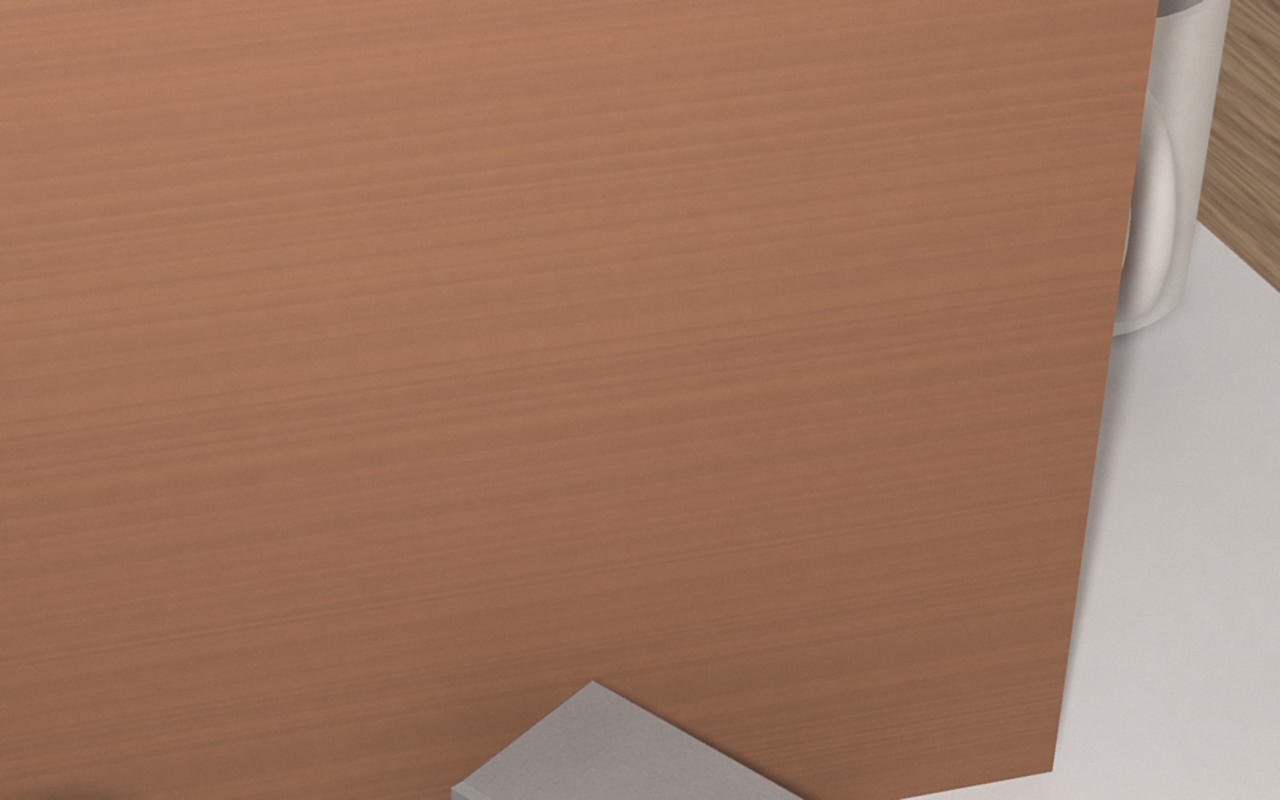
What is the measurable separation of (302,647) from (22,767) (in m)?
0.051

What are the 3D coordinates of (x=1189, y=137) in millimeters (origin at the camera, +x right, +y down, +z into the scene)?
(130, -62, 563)

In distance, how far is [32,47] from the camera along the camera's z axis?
326 mm

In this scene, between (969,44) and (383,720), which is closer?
(969,44)

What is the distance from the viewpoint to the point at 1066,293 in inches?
15.54

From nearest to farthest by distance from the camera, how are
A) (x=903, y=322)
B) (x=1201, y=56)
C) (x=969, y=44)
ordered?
(x=969, y=44), (x=903, y=322), (x=1201, y=56)

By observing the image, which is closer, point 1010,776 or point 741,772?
point 741,772

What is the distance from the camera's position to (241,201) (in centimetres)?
34.7

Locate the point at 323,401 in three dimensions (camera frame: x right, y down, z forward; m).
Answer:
(-0.049, 0.000, 0.370)

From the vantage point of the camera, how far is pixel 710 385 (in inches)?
15.23

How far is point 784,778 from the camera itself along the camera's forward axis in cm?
44.2

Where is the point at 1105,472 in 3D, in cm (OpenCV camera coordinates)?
(10.6, 1.6, 54.0)

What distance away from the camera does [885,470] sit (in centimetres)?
40.6

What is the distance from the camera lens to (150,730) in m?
0.397

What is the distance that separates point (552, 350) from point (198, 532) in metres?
0.063

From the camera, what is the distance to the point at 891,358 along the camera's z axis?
393mm

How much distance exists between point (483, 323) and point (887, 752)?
0.130 m

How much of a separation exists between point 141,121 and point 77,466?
0.060m

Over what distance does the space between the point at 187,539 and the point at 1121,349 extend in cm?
28.1

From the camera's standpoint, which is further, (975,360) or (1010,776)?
(1010,776)

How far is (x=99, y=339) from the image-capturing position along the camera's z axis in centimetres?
35.3

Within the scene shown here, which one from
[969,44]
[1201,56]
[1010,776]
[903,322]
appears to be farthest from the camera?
[1201,56]

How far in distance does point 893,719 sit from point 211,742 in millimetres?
126
